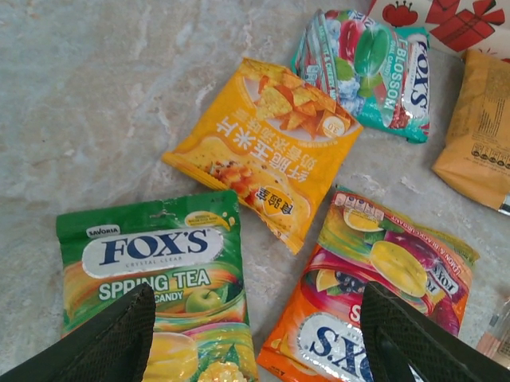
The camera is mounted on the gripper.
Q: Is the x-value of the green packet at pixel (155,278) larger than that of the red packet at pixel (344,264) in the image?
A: No.
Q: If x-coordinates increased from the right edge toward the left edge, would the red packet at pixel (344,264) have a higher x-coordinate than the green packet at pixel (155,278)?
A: No.
